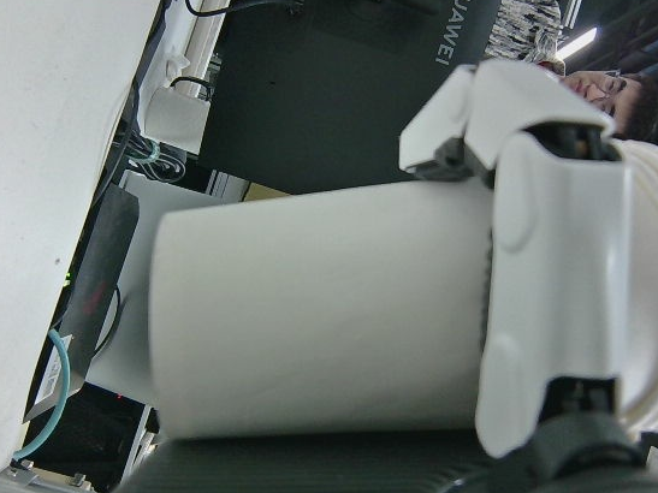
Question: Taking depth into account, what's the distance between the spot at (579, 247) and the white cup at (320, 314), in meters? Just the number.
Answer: 0.050

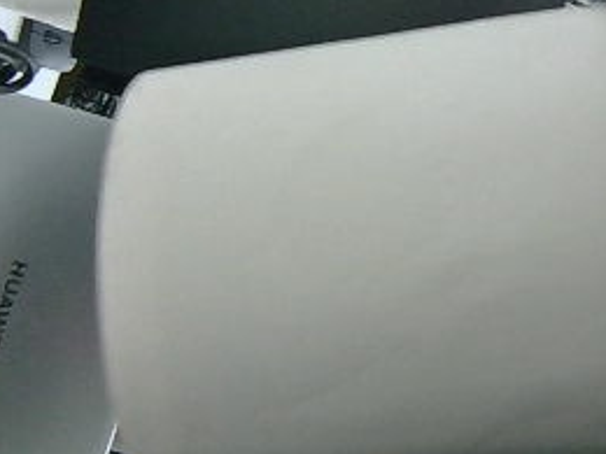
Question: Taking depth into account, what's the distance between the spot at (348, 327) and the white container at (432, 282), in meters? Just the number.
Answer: 0.009

